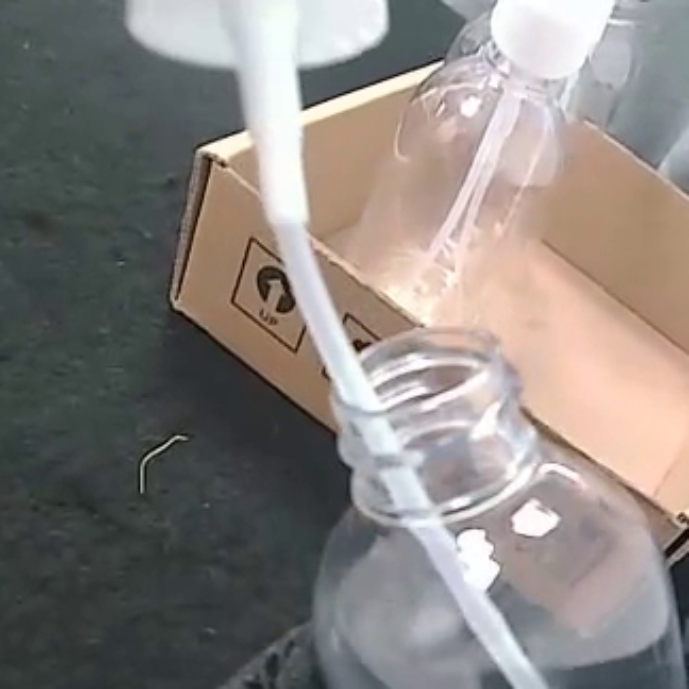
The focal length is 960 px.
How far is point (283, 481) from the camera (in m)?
0.246
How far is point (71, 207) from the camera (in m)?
0.270
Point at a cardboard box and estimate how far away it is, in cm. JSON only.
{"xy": [656, 339], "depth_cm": 35.2}
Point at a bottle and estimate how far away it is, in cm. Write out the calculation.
Position in the image: (447, 226)
Opposite edges: (409, 106), (557, 170)
Apparent size = sqrt((557 - 409)^2 + (170 - 106)^2) = 161 px
Physical size ≈ 3.8 cm
Depth = focal length * physical size / apparent size = 960 * 3.8 / 161 = 22.7 cm
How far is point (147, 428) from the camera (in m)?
0.237
